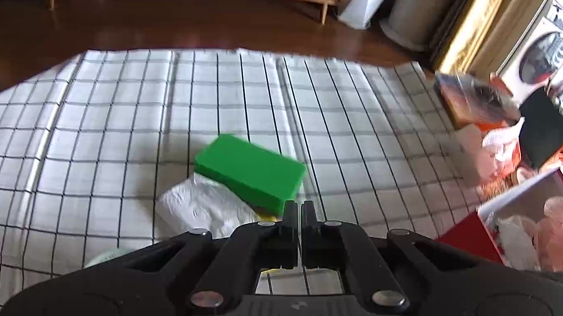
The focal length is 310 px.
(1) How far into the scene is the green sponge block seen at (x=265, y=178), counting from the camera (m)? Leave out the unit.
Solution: 0.297
